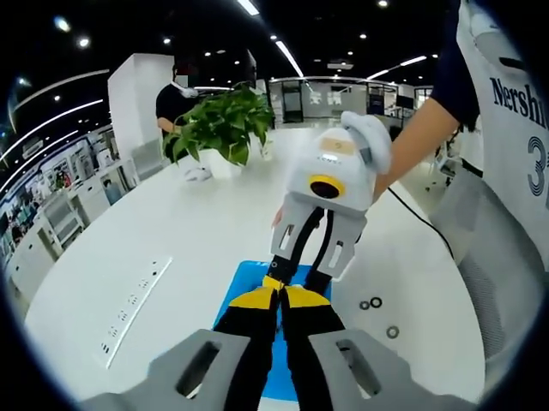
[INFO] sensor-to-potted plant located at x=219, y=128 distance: 49 cm
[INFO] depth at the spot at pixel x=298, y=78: 492 cm
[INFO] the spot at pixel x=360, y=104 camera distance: 489 cm
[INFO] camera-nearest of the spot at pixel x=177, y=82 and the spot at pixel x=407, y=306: The spot at pixel x=407, y=306
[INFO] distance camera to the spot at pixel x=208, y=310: 22 cm
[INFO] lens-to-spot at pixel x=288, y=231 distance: 18 cm
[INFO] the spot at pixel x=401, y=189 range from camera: 47 cm
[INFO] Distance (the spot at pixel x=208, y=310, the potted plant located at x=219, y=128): 48 cm
